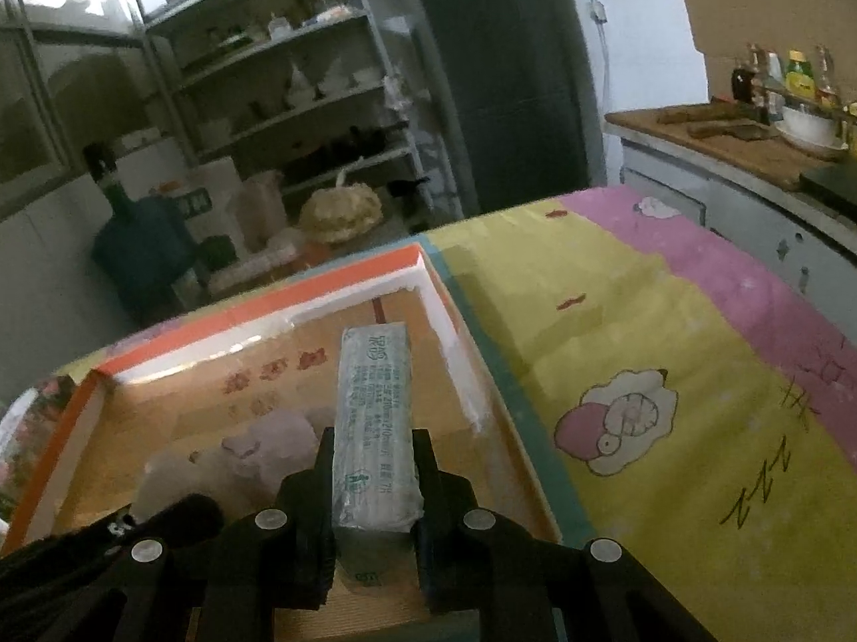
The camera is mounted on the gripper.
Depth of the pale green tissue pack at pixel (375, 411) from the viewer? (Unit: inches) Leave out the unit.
4.3

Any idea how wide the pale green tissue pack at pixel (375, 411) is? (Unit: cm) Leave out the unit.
2.0

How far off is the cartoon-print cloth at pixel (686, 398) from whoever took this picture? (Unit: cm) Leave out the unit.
14.5

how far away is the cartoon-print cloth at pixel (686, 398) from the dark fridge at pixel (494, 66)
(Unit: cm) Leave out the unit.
175.5

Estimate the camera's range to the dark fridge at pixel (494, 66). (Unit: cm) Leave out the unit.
141.6

